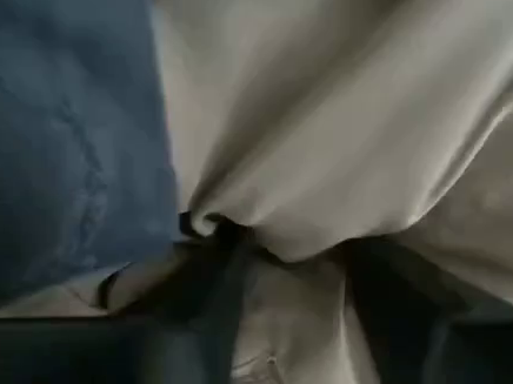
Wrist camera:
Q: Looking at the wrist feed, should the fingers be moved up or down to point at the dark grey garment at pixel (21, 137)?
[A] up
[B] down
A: A
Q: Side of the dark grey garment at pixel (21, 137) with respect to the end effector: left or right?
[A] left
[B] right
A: A
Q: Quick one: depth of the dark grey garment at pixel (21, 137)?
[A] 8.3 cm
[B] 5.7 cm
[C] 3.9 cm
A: A
